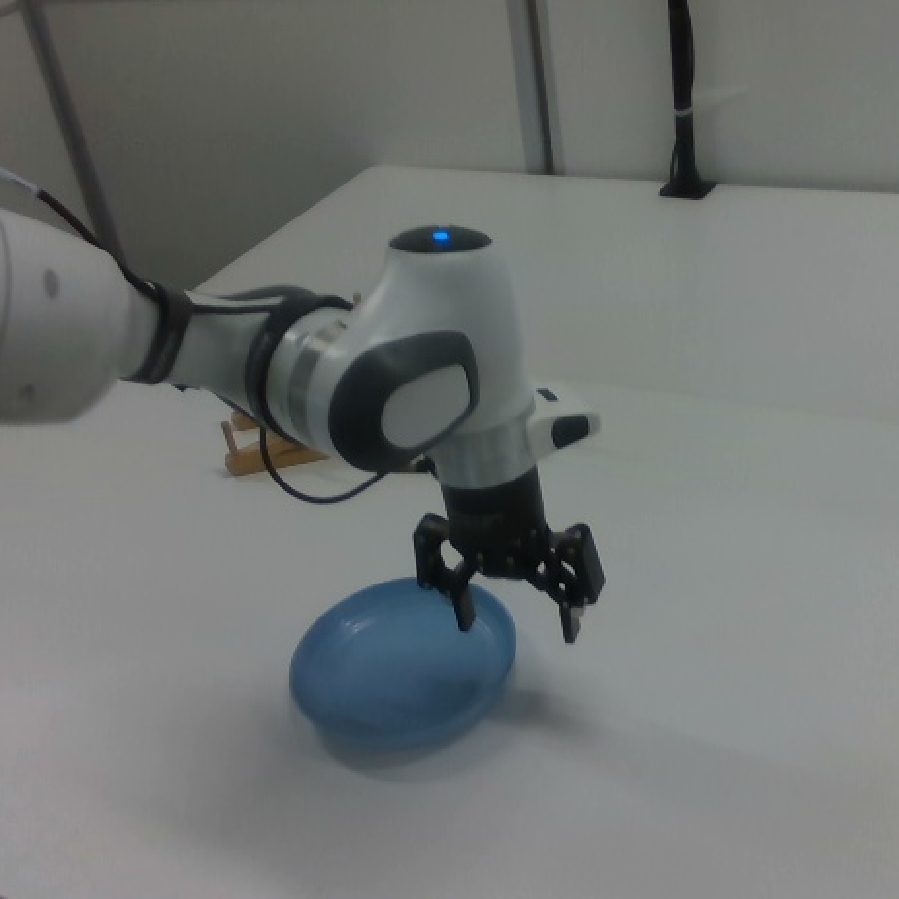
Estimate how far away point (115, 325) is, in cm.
59.9
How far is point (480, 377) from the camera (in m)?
0.793
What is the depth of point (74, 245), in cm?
59.2
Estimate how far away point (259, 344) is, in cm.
77.7
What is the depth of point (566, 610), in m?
0.914
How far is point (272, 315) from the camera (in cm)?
78.6
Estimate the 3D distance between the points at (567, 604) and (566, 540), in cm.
5.7
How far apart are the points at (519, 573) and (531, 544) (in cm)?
2.8
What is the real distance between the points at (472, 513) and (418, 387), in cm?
15.1
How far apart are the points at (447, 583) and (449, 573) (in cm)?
1.6
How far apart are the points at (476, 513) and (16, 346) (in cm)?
37.9
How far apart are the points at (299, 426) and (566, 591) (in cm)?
26.6
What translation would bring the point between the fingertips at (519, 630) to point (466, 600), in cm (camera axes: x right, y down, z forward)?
-4.3, -2.3, 0.6
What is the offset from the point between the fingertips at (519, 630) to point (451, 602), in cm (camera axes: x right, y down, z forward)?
-5.5, -2.2, -0.1
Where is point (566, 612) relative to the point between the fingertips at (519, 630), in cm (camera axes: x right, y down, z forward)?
3.6, -2.1, -4.3
